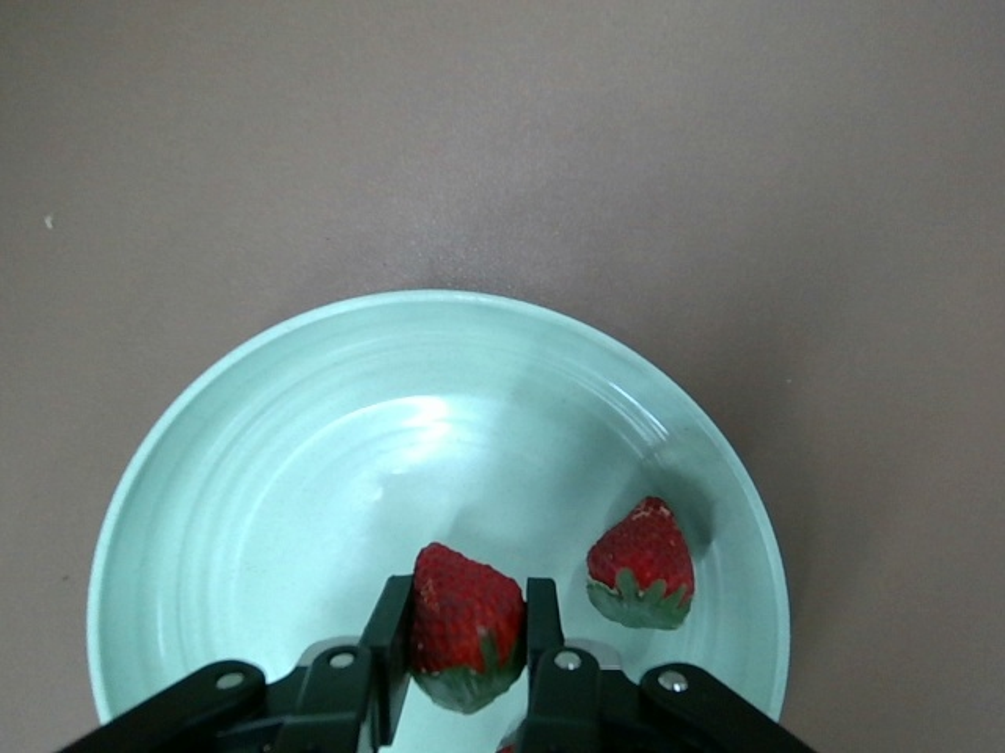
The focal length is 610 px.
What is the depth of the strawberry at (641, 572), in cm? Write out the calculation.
Actual span ≈ 3.5 cm
Edges: (641, 501), (641, 626)
Span in the image = 626 - 501 = 125 px
Depth = focal length · actual span / span in the image = 610 · 3.5 / 125 = 17.1 cm
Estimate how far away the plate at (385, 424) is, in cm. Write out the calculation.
Actual span ≈ 18.2 cm
Edges: (110, 505), (762, 503)
Span in the image = √((762 - 110)² + (505 - 503)²) = 652 px
Depth = focal length · actual span / span in the image = 610 · 18.2 / 652 = 17.0 cm
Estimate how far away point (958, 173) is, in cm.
18.6
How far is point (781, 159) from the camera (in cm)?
18.7
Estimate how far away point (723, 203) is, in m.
0.19
